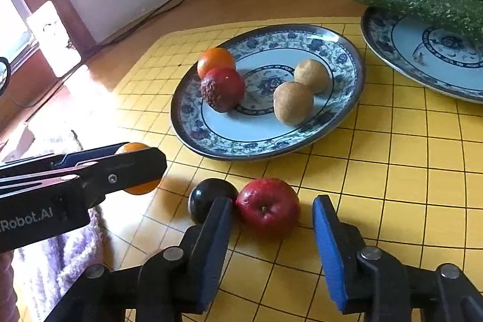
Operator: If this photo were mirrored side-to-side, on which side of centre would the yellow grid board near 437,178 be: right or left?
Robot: Left.
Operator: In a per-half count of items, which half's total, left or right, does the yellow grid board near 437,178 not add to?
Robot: Left.
